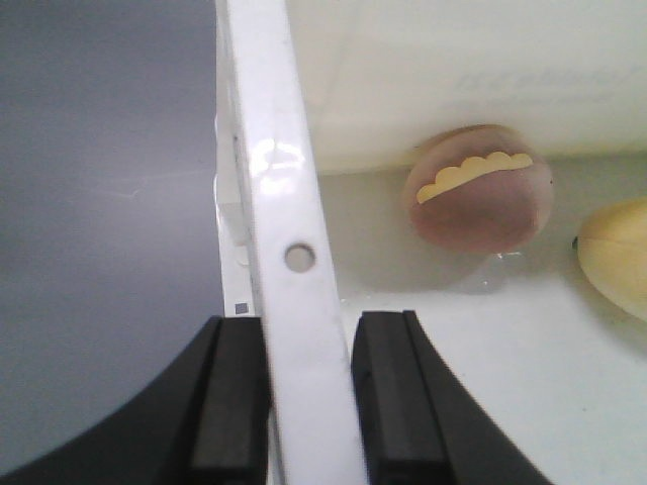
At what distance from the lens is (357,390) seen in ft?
0.29

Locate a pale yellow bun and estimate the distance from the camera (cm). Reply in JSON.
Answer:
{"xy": [617, 258], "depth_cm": 30.7}

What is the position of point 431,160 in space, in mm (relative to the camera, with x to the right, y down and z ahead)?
(72, -37, 303)

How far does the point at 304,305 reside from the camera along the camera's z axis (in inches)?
3.57

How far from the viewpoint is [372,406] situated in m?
0.08

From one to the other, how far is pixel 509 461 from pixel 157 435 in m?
0.05

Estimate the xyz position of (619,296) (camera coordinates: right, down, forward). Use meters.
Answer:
(0.191, 0.048, 0.313)

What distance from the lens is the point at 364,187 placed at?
0.35 m

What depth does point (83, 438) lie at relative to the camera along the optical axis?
68 mm

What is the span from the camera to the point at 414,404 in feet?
0.25

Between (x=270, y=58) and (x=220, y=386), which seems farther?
(x=270, y=58)

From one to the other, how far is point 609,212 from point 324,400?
12.20 inches

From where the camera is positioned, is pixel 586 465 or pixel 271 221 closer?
pixel 271 221

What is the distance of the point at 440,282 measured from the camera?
0.34m

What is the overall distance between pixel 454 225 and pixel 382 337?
0.22m

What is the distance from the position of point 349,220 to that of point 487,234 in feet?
0.30

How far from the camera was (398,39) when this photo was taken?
193 mm

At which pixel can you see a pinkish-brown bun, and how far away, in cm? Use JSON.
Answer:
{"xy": [480, 193], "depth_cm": 28.5}

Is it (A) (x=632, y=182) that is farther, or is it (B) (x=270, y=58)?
(A) (x=632, y=182)
